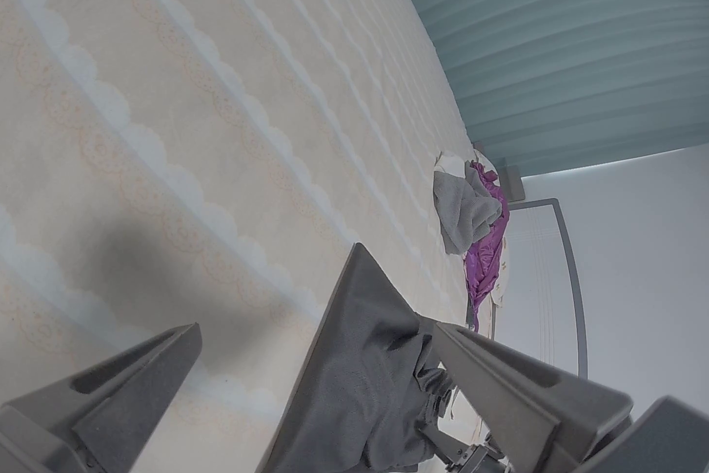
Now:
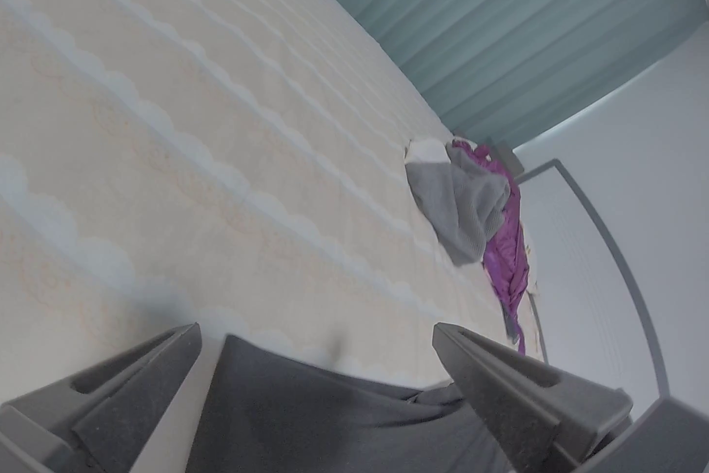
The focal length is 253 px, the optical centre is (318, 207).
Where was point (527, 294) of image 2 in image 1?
[491, 300]
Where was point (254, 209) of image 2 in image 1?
[368, 185]
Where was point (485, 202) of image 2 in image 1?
[480, 215]
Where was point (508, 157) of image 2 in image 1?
[515, 182]
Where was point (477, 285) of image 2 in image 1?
[456, 273]
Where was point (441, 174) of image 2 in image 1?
[456, 186]
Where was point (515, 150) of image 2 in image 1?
[523, 178]
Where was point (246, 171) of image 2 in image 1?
[366, 163]
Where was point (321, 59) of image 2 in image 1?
[399, 75]
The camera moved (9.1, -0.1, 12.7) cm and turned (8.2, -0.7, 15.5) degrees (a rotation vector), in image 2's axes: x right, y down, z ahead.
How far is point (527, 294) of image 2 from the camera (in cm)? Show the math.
Match in image 1: (491, 300)
Lens distortion: too large to triangulate
Depth ≈ 82.6 cm
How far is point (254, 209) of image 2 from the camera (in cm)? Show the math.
Match in image 1: (368, 185)
Lens distortion: small
With the camera's turn undone = (368, 185) rotated by (-8.2, 0.7, -15.5) degrees = (368, 208)
Parallax in x = 368 - 254 = 114 px
Pixels from centre = 368 - 318 = 50 px
Depth = (focal length · move right - pixels from centre · move ahead) / parallax = (253 · 9.1 - 50 · 12.7) / 114 = (2302.3 - 635) / 114 = 1667.3 / 114 = 14.6 cm
